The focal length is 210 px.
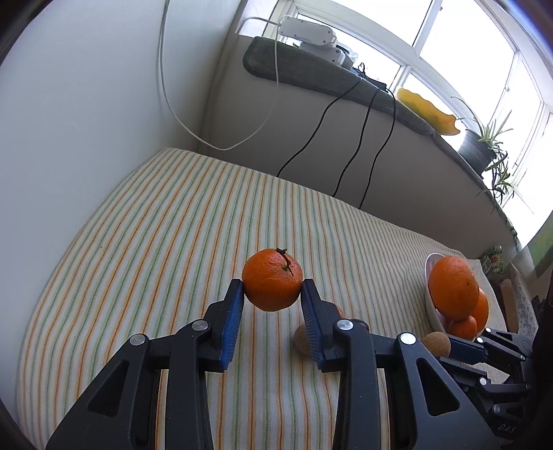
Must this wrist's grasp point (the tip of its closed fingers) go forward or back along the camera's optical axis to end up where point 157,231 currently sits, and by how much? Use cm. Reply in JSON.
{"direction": "forward", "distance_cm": 3.4}

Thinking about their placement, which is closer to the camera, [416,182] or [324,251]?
[324,251]

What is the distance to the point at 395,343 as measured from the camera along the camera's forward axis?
65 millimetres

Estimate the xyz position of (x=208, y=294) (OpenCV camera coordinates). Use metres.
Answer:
(-0.047, 0.046, 0.146)

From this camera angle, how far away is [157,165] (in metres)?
0.221

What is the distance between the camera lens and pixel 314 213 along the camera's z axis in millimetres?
260

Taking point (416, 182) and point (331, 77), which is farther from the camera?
point (416, 182)

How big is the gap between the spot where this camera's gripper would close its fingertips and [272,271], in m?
0.022

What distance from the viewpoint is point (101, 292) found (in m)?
0.110

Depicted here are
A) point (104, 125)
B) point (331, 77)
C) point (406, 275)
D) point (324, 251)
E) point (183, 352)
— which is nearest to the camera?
point (183, 352)

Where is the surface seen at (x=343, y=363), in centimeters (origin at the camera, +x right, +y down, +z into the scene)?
(2.5, 4.8, 6.3)

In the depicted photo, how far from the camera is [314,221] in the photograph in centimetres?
24.9

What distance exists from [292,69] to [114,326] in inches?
17.20

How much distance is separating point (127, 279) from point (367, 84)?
0.468 m

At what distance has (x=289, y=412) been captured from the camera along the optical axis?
0.324ft

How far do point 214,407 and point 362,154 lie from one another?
1.531 ft

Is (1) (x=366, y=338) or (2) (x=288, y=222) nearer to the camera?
(1) (x=366, y=338)

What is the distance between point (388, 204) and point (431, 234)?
0.238m

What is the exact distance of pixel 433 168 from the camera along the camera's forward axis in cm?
40.8

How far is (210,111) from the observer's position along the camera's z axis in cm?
37.5

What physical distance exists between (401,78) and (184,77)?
1.224 metres

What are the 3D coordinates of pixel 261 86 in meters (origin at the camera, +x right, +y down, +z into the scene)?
(-0.020, -0.268, 0.332)

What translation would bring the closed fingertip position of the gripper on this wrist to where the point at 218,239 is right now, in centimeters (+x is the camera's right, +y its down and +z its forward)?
(-4.8, -2.7, 5.3)

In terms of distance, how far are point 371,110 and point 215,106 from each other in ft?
1.025

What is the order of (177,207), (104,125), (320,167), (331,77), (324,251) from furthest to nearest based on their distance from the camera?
(320,167), (331,77), (324,251), (177,207), (104,125)

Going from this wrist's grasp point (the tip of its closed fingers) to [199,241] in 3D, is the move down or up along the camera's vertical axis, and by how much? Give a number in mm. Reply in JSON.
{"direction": "up", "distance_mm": 26}

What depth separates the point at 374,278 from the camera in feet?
0.709
